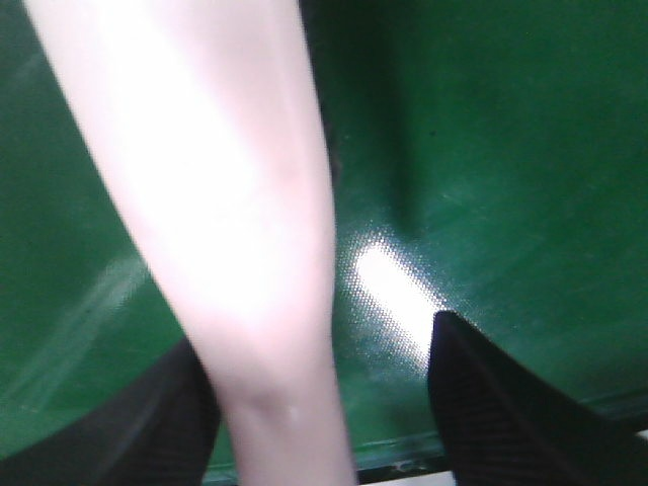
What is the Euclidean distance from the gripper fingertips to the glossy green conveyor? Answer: About 7.6 centimeters
